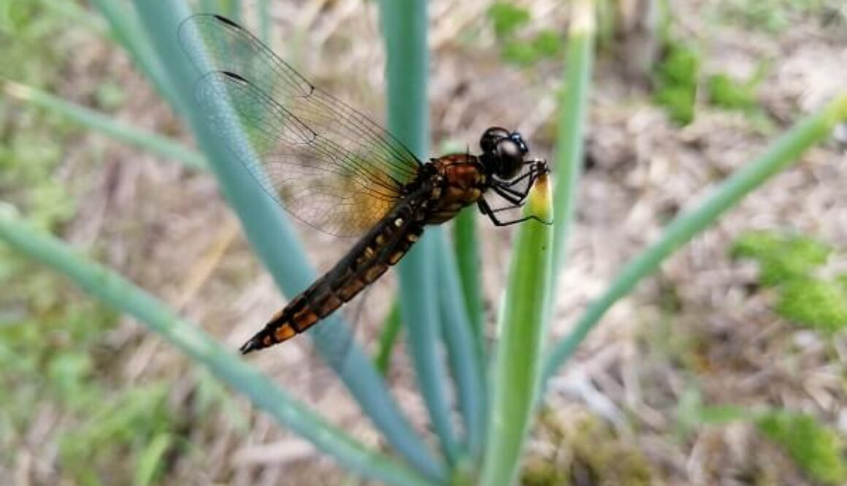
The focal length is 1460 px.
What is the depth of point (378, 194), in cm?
17.0
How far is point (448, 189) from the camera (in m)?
0.163
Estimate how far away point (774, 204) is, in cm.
24.9
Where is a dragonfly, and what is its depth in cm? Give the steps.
Location: (342, 166)
Endpoints: (179, 36), (547, 222)
Size in pixels = √((547 - 179)² + (222 - 36)²) = 412 px
Actual size ≈ 4.7 cm
Depth = focal length · actual size / size in pixels = 1460 · 4.7 / 412 = 16.7 cm
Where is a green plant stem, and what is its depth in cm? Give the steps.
Location: (519, 343)
Endpoints: (499, 485), (545, 177)
Size in pixels = √((545 - 499)² + (485 - 177)²) = 311 px
Actual size ≈ 3.1 cm
Depth = focal length · actual size / size in pixels = 1460 · 3.1 / 311 = 14.6 cm
